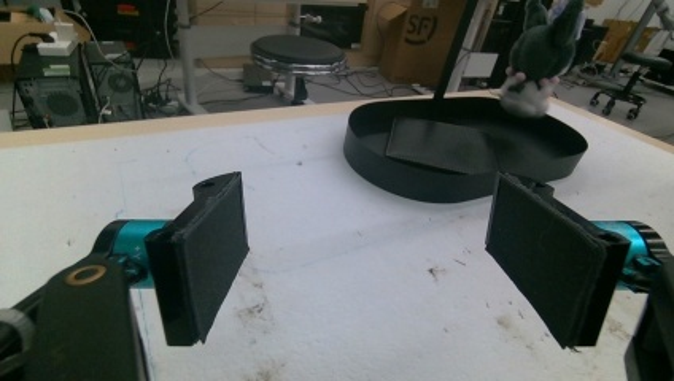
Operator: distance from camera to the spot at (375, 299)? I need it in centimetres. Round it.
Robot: 21
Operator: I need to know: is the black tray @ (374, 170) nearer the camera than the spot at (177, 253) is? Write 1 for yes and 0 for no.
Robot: 0
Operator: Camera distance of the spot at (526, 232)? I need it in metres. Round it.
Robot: 0.09
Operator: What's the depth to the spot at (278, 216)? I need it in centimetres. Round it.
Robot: 26
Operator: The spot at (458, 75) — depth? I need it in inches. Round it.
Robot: 86
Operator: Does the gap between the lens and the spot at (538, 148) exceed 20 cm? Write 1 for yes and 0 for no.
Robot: 1
